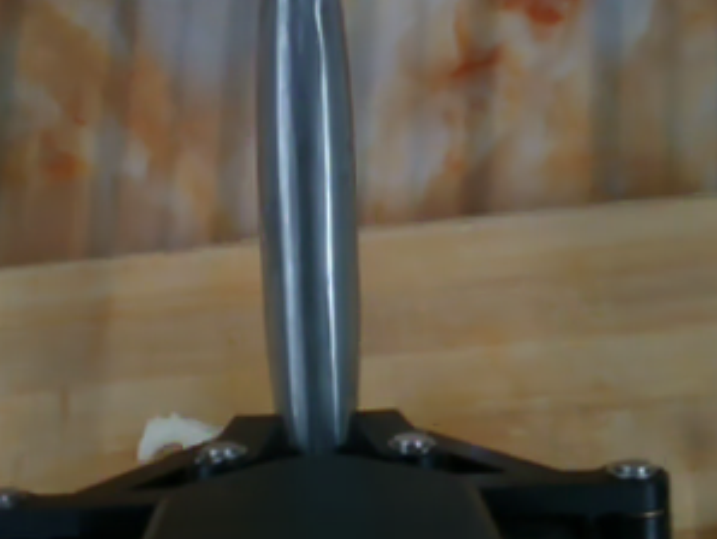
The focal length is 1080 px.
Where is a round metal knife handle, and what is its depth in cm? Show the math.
Location: (304, 63)
Endpoints: (261, 199), (355, 197)
Apparent size = sqrt((355 - 261)^2 + (199 - 197)^2) = 94 px
Actual size: about 1.4 cm
Depth = focal length * actual size / apparent size = 1080 * 1.4 / 94 = 16.1 cm
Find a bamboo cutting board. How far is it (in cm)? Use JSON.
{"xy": [689, 333], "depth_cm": 31.7}
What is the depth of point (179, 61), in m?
0.36
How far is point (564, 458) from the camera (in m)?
0.31
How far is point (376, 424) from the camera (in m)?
0.16
